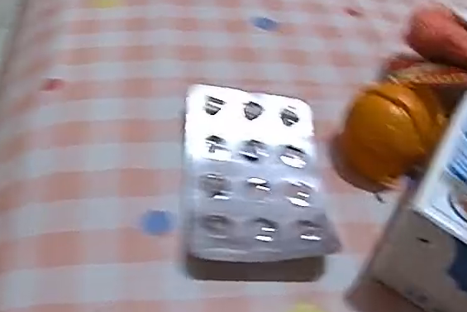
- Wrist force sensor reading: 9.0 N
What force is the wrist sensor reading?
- The wrist force sensor reads 9.0 N.
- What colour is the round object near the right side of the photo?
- The round object is orange.
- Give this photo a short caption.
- Blister pack on a checked tablecloth
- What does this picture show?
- A silver blister pack lies on a pink and white checked cloth with coloured dots, with a round orange object and part of a white and blue box to its right.
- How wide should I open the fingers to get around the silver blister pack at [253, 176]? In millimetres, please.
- Side to side, the width of the silver blister pack at [253, 176] is about 59 mm.
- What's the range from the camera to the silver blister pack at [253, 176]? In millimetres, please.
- By my estimate, the silver blister pack at [253, 176] is 210 mm from the camera.
